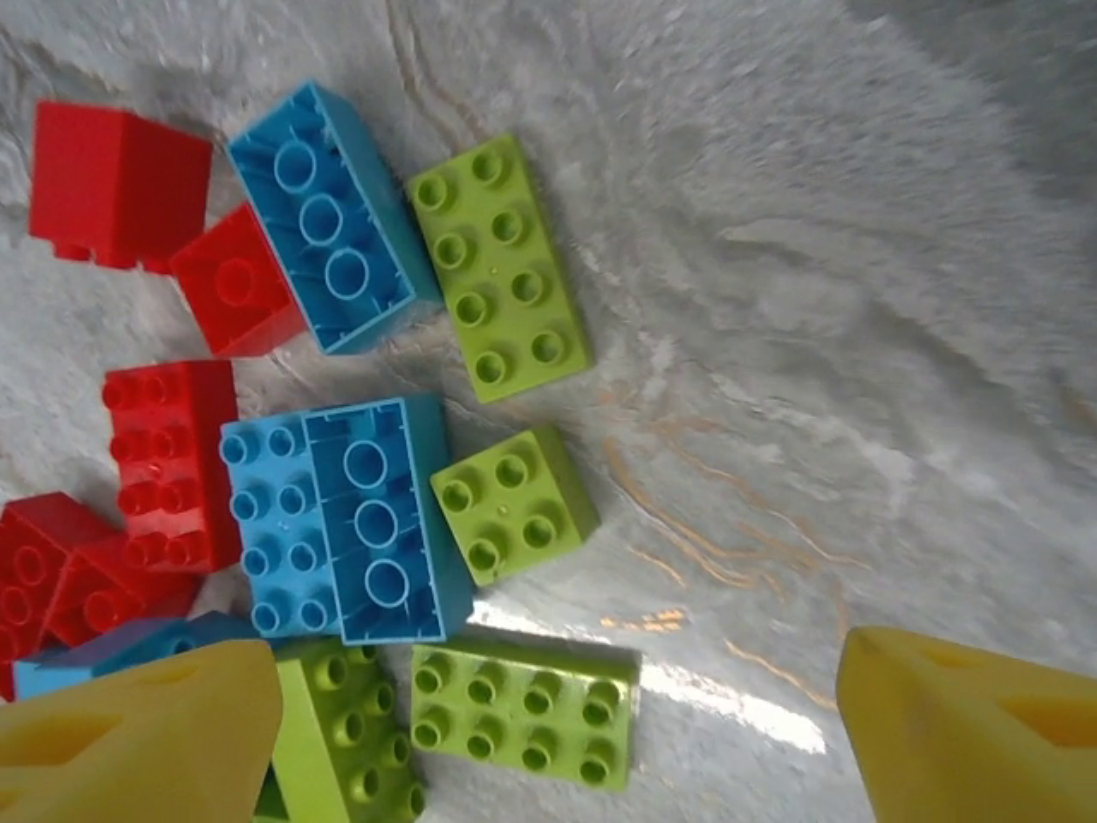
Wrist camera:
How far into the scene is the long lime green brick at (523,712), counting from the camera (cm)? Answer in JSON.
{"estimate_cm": 17.8}
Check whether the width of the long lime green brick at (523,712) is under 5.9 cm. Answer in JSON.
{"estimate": true}
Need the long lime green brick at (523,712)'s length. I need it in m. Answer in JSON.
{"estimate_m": 0.061}
